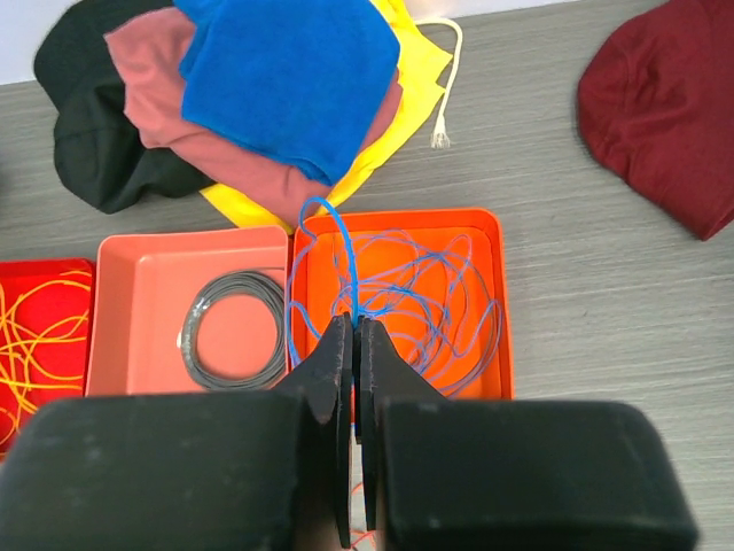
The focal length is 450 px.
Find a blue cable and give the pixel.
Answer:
(352, 270)

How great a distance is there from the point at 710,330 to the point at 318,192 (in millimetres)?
382

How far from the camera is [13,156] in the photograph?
51.4 cm

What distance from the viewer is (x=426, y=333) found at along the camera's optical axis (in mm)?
427

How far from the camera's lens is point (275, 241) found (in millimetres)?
441

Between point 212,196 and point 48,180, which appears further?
point 48,180

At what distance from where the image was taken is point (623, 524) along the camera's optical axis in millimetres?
29

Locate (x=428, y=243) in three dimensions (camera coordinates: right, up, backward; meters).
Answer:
(0.059, 0.031, -0.445)

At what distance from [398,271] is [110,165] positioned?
0.968 ft

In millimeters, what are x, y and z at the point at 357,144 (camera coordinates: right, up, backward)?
(-10, 115, -394)

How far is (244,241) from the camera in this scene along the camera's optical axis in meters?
0.439

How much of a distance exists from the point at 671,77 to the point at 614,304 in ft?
0.734

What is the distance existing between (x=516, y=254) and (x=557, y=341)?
0.091 meters

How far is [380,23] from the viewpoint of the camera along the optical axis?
0.373 metres

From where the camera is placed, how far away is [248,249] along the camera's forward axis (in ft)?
1.510

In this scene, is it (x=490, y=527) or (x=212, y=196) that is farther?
(x=212, y=196)

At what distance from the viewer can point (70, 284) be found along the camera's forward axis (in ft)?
1.537
